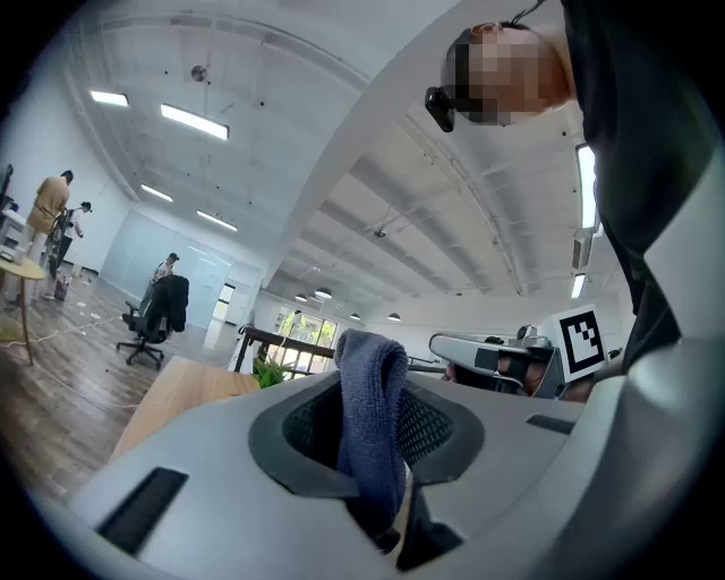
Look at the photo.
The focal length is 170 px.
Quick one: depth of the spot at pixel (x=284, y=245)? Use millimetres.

It's 2374 mm away.

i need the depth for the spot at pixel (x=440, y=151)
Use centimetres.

Looks like 164.0 cm.

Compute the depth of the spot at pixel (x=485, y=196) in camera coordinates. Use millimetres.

It's roughly 2070 mm from the lens.

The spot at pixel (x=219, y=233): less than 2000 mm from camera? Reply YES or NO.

NO

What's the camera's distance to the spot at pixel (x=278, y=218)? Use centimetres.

The spot at pixel (x=278, y=218) sits about 421.4 cm away.

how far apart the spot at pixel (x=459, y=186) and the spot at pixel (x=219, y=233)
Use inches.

Roughly 240.1 in in a straight line.

